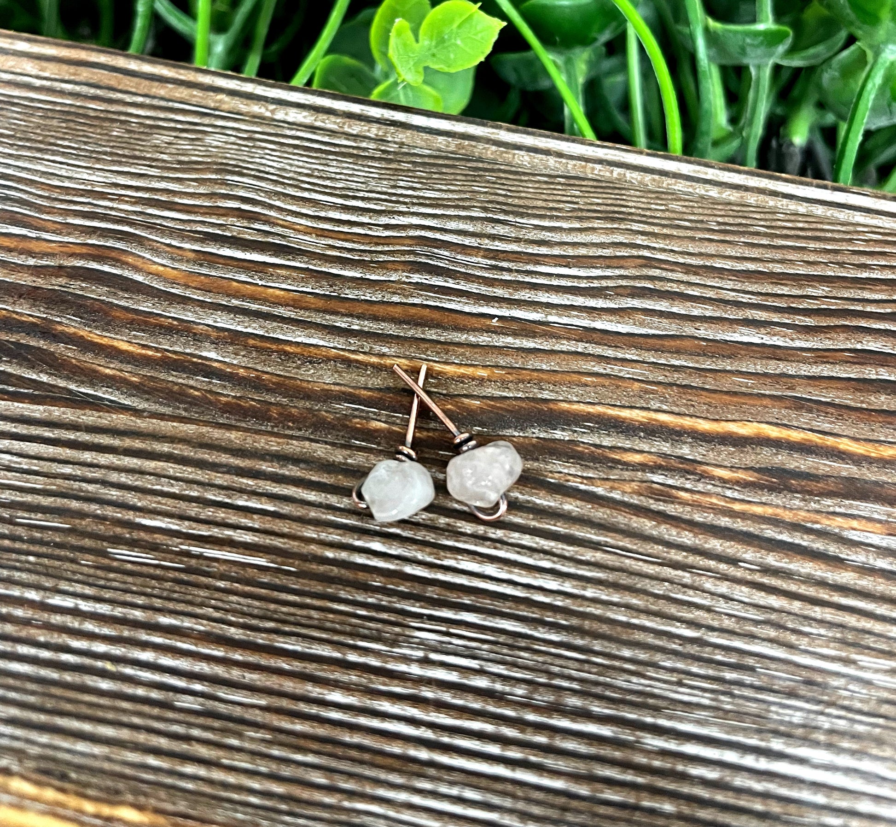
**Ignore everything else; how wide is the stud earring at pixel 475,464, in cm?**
0.8 cm

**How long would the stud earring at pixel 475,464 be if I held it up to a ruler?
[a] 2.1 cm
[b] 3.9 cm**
a

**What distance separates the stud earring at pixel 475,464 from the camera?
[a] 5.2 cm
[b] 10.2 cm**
b

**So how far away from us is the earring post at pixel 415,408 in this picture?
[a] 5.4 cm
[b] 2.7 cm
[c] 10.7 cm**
c

